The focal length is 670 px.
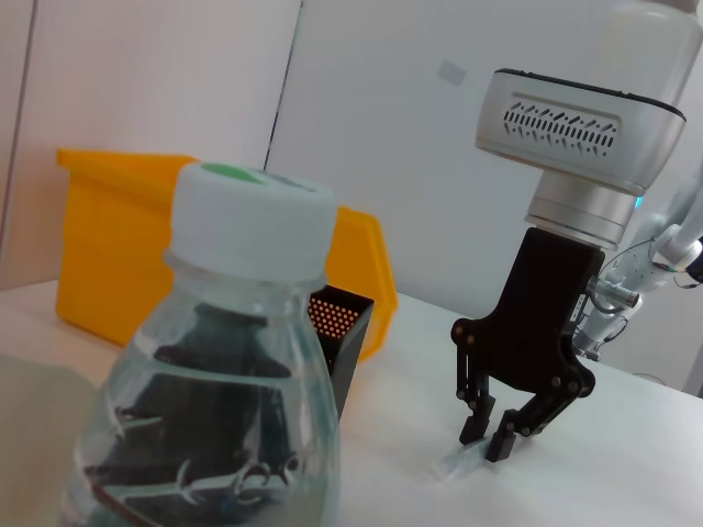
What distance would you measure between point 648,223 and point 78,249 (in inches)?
76.17

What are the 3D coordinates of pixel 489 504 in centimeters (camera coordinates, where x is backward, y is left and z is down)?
(-38.7, -8.3, 13.7)

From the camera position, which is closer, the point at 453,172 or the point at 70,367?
the point at 70,367

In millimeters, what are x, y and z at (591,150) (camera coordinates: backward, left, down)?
(-332, -122, -57)

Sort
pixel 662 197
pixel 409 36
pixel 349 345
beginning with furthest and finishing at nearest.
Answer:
pixel 662 197 → pixel 409 36 → pixel 349 345

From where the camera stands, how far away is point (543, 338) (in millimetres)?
384

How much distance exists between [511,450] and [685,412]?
0.910 ft

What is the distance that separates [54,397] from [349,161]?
568 mm

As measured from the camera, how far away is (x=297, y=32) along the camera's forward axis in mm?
808

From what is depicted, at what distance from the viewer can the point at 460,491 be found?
39.3 centimetres

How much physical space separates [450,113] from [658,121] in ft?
1.552

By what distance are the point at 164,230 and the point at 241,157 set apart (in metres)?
0.372

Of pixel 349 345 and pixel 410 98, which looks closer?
pixel 349 345

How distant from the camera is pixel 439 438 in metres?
0.452

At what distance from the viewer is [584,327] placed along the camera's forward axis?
6.362ft

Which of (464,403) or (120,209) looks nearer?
(120,209)

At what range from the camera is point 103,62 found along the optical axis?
20.22 inches

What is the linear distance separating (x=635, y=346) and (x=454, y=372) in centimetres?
191.2

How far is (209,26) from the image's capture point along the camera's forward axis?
0.629 metres

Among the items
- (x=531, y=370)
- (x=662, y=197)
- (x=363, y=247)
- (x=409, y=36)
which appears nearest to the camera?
(x=531, y=370)

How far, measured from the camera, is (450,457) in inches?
16.98

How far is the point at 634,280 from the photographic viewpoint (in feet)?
5.942

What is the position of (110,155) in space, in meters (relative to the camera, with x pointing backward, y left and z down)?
(-0.457, 0.159, -0.075)
